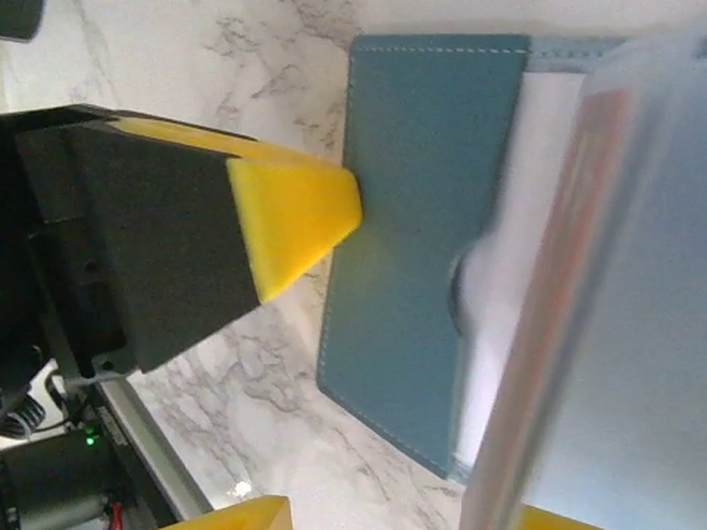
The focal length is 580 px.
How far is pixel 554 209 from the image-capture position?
0.383 ft

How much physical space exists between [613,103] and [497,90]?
27 mm

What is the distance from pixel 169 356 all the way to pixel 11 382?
0.04m

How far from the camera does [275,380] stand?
217 millimetres

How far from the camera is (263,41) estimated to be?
0.20 meters

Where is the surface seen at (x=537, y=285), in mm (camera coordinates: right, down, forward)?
(39, 4, 122)

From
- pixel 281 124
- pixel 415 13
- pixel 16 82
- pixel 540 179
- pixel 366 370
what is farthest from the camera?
pixel 16 82

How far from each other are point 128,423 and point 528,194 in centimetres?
33.1

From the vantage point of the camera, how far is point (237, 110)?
0.22 meters

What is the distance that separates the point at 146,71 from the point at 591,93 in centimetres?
22.7

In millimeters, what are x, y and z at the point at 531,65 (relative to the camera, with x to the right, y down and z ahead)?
(36, -41, 118)

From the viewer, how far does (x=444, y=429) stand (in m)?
0.15

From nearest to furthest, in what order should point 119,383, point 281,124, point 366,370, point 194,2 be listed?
point 366,370 → point 281,124 → point 194,2 → point 119,383

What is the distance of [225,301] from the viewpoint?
0.460 feet

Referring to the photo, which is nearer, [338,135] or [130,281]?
[130,281]

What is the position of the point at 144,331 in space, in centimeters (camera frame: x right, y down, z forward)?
(-5.0, 1.6, 14.0)

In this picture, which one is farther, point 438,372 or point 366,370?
point 366,370

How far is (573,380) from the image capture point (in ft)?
0.38

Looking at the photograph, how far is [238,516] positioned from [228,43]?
0.18m

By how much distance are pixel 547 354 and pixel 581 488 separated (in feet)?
0.10

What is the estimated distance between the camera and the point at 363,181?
0.16 metres

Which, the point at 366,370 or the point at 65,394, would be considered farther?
the point at 65,394

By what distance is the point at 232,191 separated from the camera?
0.13 meters
